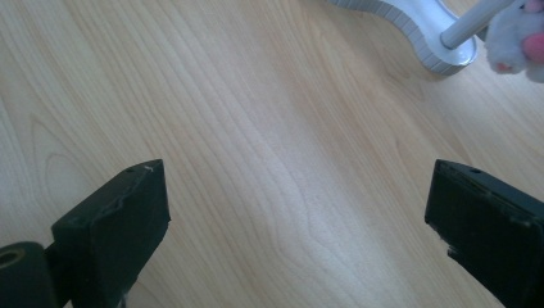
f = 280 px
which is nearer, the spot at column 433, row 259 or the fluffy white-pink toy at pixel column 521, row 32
The fluffy white-pink toy at pixel column 521, row 32.
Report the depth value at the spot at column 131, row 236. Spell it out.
Seven centimetres.
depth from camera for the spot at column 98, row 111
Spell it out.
Twenty centimetres.
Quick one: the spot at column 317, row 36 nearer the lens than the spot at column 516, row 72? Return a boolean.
False
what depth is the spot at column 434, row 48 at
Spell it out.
Twenty-six centimetres.
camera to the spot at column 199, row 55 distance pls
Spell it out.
Twenty-three centimetres.
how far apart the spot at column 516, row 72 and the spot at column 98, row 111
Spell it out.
Thirty centimetres.
